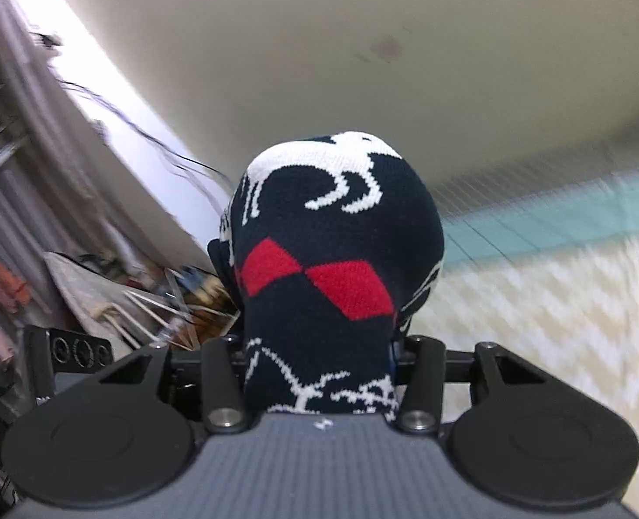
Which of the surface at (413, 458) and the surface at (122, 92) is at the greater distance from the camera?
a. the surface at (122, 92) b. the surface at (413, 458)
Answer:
a.
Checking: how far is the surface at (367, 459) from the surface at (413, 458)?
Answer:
0.9 centimetres.
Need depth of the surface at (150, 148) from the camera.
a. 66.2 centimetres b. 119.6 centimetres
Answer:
a.
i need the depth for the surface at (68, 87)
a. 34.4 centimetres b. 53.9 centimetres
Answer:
b.
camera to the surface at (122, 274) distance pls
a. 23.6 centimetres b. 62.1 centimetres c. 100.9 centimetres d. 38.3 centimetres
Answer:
c.
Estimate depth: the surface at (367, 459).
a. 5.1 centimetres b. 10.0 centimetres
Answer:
a.
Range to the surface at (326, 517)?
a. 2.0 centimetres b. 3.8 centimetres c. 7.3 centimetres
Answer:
b.
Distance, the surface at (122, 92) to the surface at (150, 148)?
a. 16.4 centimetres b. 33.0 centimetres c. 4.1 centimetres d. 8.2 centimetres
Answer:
a.
